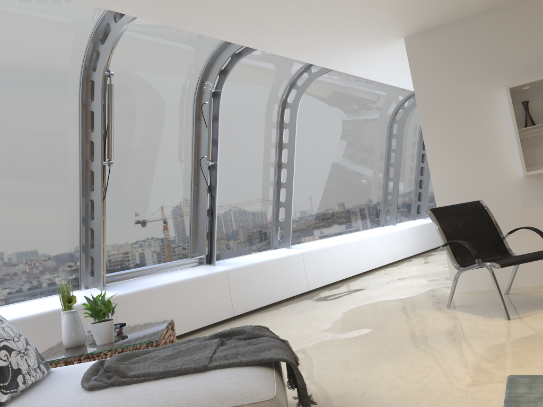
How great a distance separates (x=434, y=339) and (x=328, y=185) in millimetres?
4946

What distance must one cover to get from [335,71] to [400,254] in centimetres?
397

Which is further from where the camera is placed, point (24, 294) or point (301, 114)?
point (301, 114)

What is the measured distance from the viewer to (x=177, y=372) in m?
1.95

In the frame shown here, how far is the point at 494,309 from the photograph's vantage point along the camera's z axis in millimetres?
4099

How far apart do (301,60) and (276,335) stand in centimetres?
383

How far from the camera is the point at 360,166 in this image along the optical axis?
8.97 m

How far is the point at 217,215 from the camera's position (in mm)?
5869

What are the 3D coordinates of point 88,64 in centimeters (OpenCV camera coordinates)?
(-180, -136, 463)

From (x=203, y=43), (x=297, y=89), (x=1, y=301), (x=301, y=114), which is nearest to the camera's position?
(x=1, y=301)

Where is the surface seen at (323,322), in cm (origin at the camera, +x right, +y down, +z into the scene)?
(53, 121, 477)

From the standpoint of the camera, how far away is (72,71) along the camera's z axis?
4579 millimetres

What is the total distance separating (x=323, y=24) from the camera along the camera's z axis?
181 inches

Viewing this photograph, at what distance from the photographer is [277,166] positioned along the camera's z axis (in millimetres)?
7082

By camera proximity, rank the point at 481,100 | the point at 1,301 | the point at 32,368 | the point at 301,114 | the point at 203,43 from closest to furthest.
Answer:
the point at 32,368
the point at 1,301
the point at 481,100
the point at 203,43
the point at 301,114

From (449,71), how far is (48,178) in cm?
430

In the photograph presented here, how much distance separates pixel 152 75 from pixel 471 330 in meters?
4.07

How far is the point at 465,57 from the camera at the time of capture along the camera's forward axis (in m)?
5.02

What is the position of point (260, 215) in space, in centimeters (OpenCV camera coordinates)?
(-16, 18, 697)

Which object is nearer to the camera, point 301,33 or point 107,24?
point 107,24

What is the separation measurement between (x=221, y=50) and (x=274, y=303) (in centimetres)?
344

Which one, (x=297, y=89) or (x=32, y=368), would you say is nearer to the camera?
(x=32, y=368)

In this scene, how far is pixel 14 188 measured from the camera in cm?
434
